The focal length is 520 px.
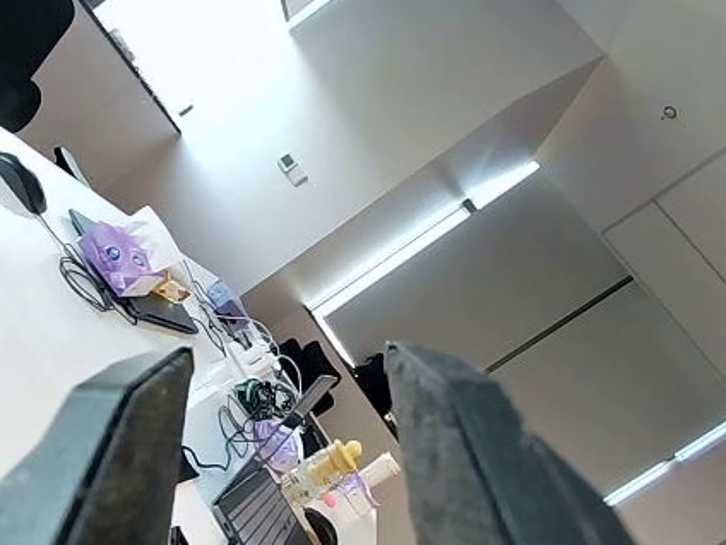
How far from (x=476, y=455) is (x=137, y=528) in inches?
1.92

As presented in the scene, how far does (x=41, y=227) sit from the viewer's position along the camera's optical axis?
2.334ft

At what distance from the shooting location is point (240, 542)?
2.043 feet

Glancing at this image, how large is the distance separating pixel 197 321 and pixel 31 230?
476mm

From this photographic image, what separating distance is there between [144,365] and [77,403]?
1.4 cm

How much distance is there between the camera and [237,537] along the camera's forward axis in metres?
0.620

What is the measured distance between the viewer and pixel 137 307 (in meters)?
0.800

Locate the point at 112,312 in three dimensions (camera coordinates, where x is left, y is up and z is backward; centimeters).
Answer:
(37.1, -5.8, -73.5)

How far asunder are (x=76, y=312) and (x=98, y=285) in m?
0.127

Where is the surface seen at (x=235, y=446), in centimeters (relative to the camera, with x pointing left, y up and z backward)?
(21.7, -29.7, -84.6)

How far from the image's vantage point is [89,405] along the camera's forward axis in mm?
68

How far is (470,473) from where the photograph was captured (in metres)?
0.062

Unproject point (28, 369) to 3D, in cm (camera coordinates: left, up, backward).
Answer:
(32.4, -9.3, -46.9)

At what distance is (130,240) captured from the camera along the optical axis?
798mm

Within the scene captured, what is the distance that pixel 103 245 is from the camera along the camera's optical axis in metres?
0.772

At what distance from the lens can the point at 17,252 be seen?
59.9cm
